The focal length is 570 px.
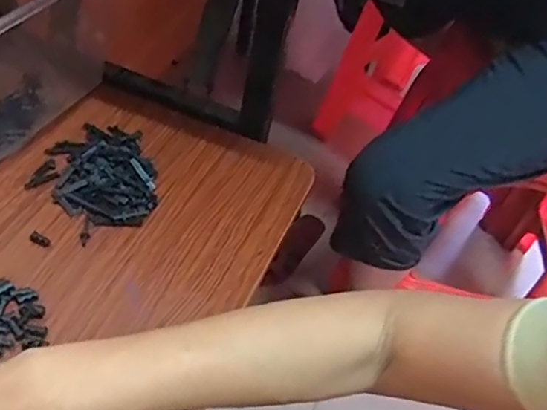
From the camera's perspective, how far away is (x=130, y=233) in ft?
1.567

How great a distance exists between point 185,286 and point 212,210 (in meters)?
0.086

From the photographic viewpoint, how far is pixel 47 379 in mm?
276

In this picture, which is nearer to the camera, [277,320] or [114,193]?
[277,320]

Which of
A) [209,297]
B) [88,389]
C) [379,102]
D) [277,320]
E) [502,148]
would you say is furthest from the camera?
[379,102]

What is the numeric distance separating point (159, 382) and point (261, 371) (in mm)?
61

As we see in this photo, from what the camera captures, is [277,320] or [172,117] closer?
[277,320]

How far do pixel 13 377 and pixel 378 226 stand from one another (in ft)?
1.642

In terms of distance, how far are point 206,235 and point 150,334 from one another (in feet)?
0.614

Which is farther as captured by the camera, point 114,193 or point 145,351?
point 114,193

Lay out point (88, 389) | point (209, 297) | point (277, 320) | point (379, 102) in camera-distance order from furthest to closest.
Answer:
point (379, 102) → point (209, 297) → point (277, 320) → point (88, 389)

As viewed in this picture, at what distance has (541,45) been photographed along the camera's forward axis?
71.9cm

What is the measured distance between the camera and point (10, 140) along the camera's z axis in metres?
0.514

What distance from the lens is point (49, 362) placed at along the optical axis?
28.3cm

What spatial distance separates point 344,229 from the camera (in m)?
0.741

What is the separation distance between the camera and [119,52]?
659mm

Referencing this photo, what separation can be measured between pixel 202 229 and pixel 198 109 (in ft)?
0.664

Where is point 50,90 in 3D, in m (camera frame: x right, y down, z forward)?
(-0.231, -0.117, 0.576)

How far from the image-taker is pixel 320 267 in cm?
110.8

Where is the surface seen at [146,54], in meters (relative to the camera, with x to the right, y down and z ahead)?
(-0.149, -0.170, 0.661)

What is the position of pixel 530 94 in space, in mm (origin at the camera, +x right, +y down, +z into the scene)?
(274, -116, 688)

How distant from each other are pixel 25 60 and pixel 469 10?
648mm

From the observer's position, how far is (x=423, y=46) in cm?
105.4
